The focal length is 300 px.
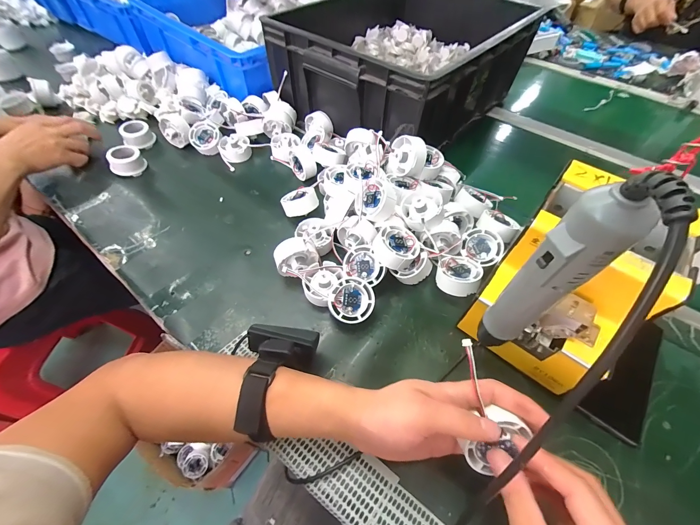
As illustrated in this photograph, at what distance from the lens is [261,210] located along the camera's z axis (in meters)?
0.47

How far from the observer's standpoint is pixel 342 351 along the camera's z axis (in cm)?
34.3

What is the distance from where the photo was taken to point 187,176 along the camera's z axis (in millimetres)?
519

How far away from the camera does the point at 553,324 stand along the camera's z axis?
0.919 feet

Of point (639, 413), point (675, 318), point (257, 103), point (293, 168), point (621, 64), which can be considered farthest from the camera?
point (621, 64)

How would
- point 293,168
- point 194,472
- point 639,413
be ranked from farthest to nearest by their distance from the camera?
point 194,472 > point 293,168 > point 639,413

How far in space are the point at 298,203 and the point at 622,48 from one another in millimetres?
1158

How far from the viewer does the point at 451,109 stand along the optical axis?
0.51m

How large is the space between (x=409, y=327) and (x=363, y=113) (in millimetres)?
355

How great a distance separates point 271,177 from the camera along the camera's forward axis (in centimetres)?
53.0

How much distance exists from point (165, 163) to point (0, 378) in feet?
2.05

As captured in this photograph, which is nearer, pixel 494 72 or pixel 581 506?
pixel 581 506

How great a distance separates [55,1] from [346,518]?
1455 mm

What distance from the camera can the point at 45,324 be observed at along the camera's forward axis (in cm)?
67.0

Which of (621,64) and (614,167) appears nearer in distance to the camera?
(614,167)

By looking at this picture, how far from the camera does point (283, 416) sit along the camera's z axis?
0.814 ft

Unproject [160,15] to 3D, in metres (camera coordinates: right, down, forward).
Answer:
(-0.400, -0.522, 0.624)

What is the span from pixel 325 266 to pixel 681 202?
0.32 meters

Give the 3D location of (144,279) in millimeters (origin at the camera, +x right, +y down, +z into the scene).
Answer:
(-270, 22, 389)

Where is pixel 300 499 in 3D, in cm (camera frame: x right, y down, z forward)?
(-6.3, 30.1, 37.6)

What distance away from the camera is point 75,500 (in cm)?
19.1

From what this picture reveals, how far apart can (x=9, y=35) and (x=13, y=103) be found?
0.35 m

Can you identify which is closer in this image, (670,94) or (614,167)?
(614,167)
